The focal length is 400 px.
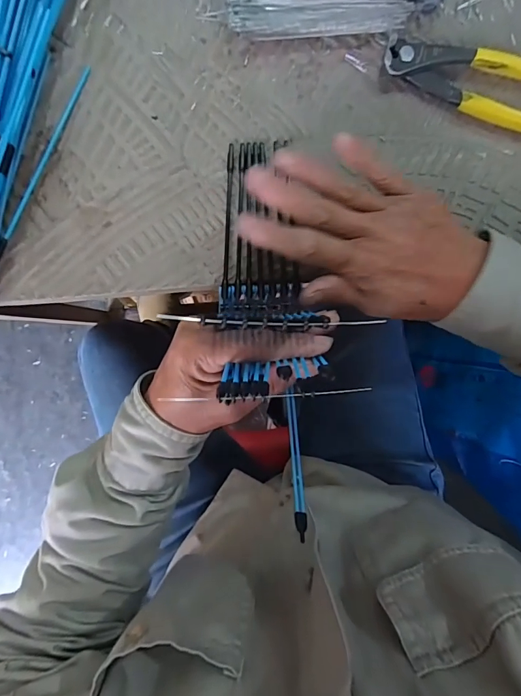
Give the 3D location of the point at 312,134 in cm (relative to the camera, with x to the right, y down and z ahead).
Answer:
(3.7, -15.4, 28.3)

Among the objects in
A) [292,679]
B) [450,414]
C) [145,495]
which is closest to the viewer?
[292,679]

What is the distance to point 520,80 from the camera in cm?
28.2

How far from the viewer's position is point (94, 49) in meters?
0.283

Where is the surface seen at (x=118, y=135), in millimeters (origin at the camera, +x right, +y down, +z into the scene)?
(-100, -151, 282)

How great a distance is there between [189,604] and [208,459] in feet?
0.799

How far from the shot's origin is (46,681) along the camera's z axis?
0.767ft

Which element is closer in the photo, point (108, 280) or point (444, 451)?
point (108, 280)

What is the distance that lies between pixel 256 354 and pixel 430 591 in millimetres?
157

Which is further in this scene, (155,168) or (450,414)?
(450,414)

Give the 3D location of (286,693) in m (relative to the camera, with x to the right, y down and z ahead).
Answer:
(0.012, 0.155, 0.186)

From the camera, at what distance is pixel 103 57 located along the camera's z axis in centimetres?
28.2

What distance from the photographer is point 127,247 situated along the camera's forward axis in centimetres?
28.3

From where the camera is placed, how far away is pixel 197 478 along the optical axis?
0.482 meters

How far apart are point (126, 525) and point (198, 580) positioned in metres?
0.064

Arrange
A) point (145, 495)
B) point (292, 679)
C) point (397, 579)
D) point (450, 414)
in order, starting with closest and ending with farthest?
point (292, 679)
point (397, 579)
point (145, 495)
point (450, 414)

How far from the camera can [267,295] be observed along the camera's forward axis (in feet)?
0.933

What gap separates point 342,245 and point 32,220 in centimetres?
21.4

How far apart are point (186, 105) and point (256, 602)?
1.098 feet

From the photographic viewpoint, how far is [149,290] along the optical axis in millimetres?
285

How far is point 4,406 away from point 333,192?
3.494ft

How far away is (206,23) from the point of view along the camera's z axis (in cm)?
28.2

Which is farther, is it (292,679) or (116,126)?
(116,126)
